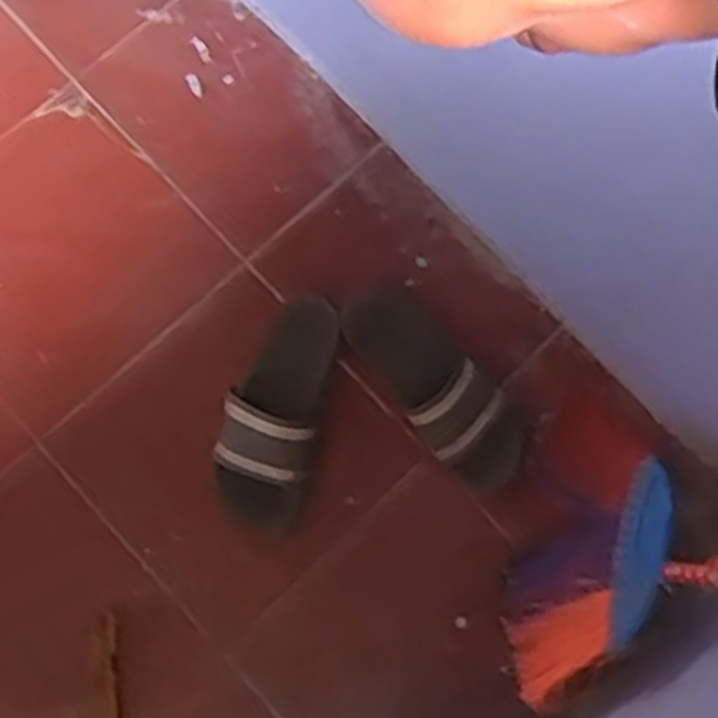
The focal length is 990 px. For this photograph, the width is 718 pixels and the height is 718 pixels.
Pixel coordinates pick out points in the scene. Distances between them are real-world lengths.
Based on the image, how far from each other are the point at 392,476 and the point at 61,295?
1.563 feet

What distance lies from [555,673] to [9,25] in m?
1.041

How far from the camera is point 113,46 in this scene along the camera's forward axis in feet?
4.160

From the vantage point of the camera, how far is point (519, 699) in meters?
1.121

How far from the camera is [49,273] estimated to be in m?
1.251

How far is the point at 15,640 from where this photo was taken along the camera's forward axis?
112.6 cm

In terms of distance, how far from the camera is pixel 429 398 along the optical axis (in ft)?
3.759

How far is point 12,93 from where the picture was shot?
130.6 cm

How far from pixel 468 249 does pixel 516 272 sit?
6.5cm

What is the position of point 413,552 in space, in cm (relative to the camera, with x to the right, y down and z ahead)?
(6.5, 22.6, 116.4)

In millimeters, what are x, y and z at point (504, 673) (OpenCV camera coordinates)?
(167, 360, 1143)

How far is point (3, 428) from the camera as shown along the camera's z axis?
1.221m

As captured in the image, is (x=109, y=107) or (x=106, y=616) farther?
(x=109, y=107)

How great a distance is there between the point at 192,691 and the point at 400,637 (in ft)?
0.786

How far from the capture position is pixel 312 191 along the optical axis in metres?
1.245

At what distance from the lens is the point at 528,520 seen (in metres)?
1.128

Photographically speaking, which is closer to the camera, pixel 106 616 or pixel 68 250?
pixel 106 616

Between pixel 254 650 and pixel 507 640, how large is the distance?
289mm

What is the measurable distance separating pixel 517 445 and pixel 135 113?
636 mm

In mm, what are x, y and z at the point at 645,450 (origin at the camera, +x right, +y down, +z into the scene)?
(337, 107, 1159)

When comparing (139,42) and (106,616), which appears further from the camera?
(139,42)
